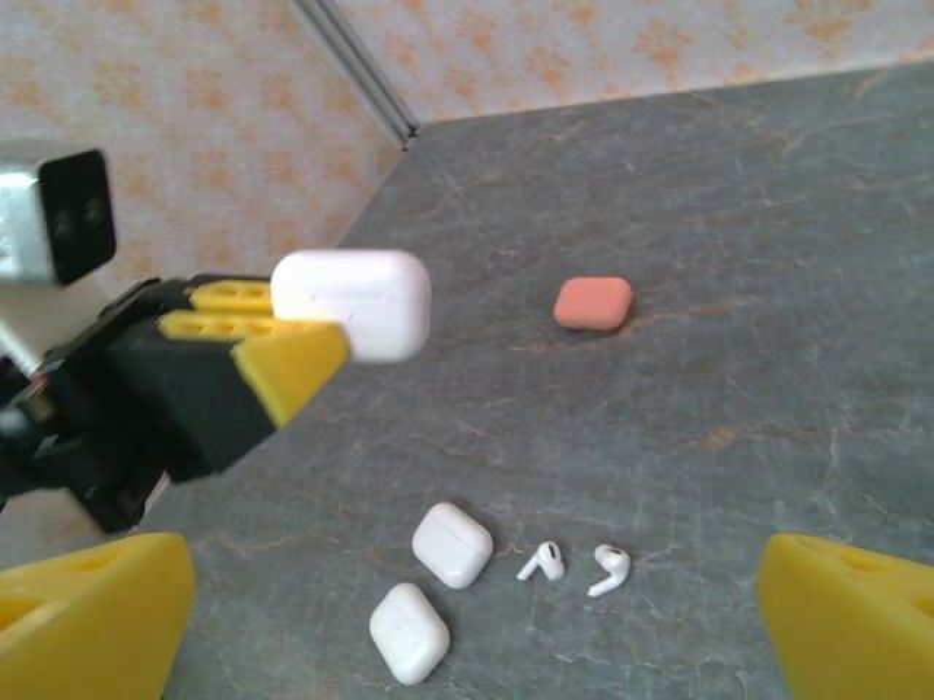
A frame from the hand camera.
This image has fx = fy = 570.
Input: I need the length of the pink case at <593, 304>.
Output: 6.1 cm
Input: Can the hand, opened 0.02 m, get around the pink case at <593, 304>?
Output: No
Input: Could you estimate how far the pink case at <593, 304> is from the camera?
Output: 44.2 cm
